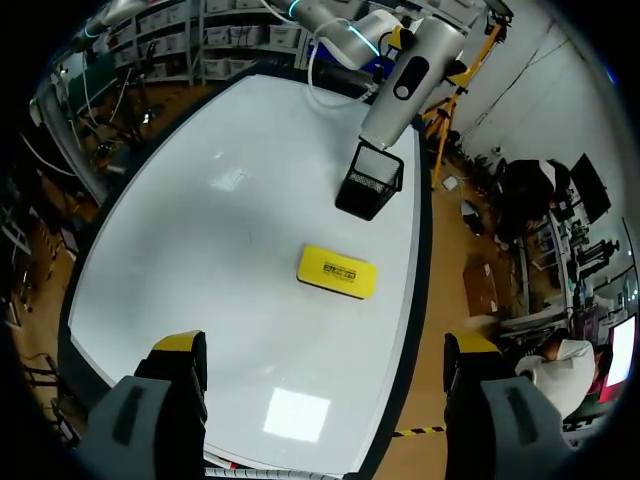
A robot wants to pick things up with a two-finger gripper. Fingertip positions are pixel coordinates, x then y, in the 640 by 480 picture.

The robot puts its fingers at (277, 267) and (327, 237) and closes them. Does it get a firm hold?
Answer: No

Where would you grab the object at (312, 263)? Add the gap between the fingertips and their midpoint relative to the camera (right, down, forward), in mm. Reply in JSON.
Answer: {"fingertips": [[327, 304], [338, 248]], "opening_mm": 88, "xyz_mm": [12, 45, 302]}

